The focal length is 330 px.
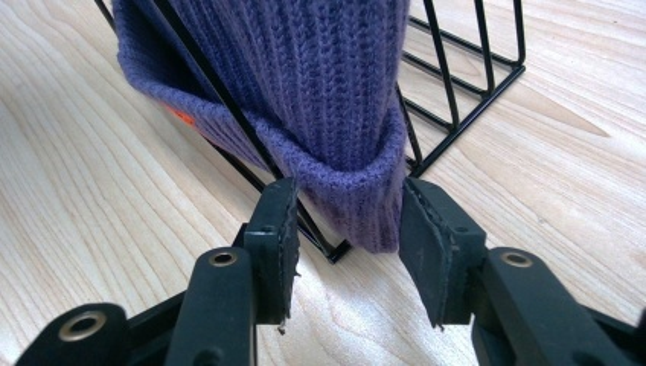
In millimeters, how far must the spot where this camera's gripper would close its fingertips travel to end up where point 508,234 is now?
83

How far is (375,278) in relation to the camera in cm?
14.4

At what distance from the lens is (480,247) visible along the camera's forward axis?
0.071 metres

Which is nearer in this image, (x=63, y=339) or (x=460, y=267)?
(x=63, y=339)

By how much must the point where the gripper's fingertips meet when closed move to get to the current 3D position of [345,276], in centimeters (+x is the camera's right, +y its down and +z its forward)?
(0.1, 3.5, 3.4)

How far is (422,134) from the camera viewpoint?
18.1 cm

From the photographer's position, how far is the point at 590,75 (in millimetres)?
188

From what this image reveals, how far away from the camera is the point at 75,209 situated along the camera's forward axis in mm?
185

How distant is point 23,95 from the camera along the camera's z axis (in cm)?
24.4

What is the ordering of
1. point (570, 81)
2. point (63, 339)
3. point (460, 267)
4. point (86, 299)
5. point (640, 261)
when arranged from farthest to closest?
point (570, 81), point (86, 299), point (640, 261), point (460, 267), point (63, 339)

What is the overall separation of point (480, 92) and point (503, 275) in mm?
150

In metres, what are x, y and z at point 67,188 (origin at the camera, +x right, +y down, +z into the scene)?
(-0.150, 0.003, 0.194)

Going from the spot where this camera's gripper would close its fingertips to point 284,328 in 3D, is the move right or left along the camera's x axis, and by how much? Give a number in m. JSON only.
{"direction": "left", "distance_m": 0.025}

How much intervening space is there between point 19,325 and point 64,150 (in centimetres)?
10.6

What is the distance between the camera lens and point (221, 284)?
6.0cm

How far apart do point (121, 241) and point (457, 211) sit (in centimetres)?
16.6

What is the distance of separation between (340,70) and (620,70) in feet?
0.670

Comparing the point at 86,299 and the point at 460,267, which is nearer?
the point at 460,267

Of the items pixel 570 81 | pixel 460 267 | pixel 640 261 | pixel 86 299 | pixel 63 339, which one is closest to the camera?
pixel 63 339

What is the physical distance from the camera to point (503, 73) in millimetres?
196

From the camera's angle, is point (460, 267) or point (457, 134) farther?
point (457, 134)

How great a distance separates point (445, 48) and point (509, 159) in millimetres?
91

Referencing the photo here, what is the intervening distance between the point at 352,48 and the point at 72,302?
0.577 feet

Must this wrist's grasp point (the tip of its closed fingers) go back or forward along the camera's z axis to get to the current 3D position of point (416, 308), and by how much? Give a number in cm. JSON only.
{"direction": "forward", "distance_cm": 2.3}

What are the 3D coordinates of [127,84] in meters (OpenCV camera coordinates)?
(-0.140, -0.070, 0.236)

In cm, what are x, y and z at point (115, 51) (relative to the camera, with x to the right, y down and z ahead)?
(-16.3, -10.4, 25.9)

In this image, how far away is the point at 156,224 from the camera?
173 mm
